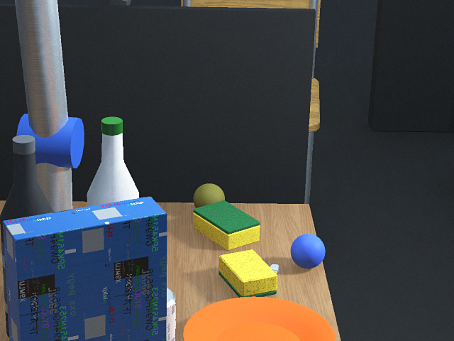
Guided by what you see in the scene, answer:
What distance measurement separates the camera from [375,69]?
4.27 meters

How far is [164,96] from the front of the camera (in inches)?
84.86

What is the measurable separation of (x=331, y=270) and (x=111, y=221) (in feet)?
6.65

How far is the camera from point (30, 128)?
1.81 metres

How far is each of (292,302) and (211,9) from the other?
64.4cm

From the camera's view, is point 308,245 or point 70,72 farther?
point 70,72

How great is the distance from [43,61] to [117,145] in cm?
21.9

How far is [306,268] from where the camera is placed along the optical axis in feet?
6.01

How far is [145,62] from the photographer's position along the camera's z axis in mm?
2127

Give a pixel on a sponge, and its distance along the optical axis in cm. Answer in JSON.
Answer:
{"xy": [226, 225], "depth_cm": 190.3}

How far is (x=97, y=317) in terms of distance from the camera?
4.535 feet

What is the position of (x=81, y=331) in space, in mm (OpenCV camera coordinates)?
(-178, 197, 1380)

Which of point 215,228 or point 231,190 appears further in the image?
point 231,190

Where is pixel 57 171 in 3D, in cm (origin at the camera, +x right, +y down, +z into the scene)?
(-27.6, 0.2, 183.6)

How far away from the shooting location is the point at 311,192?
380.9cm

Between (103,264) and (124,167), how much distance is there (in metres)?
0.29

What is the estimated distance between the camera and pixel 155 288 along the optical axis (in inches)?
55.28

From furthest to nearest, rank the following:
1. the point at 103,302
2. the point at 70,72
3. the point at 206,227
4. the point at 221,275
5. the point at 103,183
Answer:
the point at 70,72
the point at 206,227
the point at 221,275
the point at 103,183
the point at 103,302
